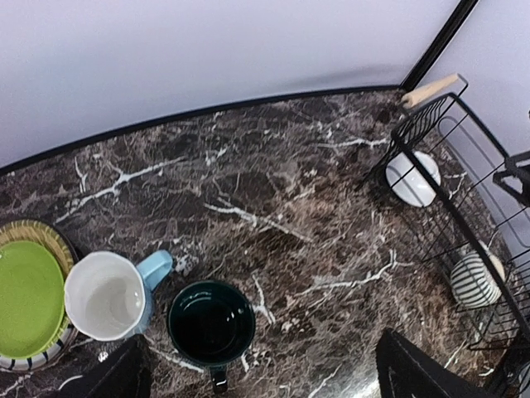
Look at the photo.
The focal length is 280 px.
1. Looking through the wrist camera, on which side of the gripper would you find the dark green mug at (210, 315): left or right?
left
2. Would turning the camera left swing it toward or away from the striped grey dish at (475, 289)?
away from
